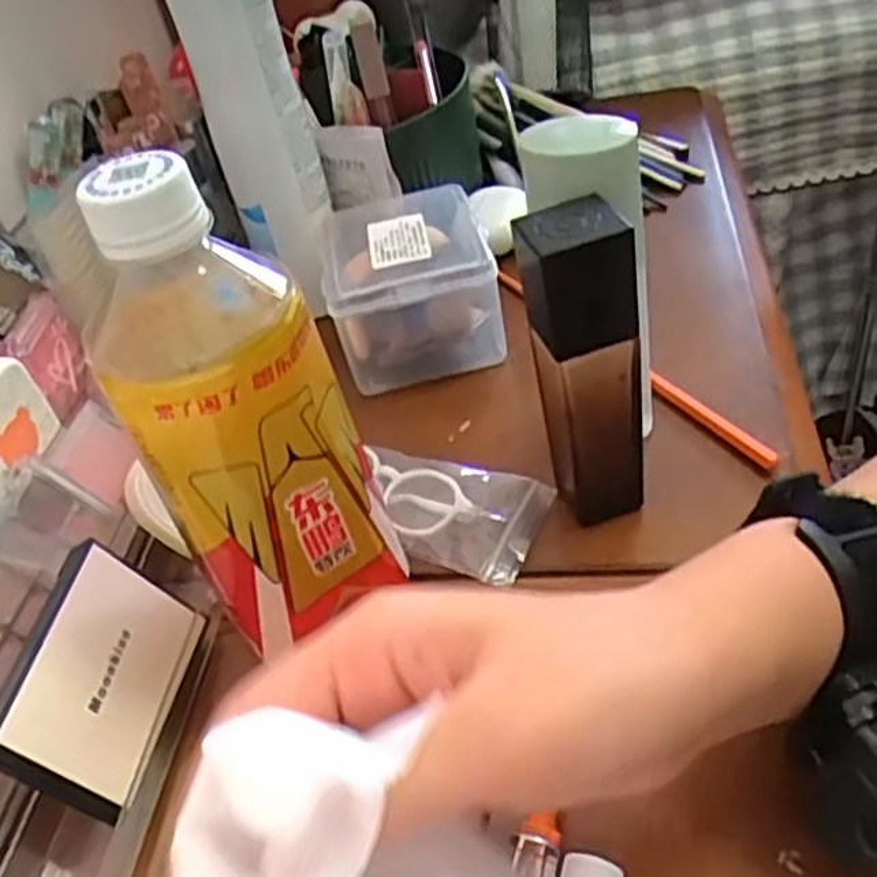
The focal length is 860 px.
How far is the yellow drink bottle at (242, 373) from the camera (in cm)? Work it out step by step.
Endpoints: (106, 160), (352, 602)
Physical span ~ 16.2 cm
Apparent span = sqrt((352 - 106)**2 + (602 - 160)**2) = 506 px
Distance from the camera = focal length * physical span / apparent span = 860 * 16.2 / 506 = 27.5 cm
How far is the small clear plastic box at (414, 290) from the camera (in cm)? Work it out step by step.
Endpoints: (393, 197), (437, 379)
Physical span ~ 10.1 cm
Apparent span = sqrt((437 - 393)**2 + (379 - 197)**2) = 187 px
Distance from the camera = focal length * physical span / apparent span = 860 * 10.1 / 187 = 46.4 cm
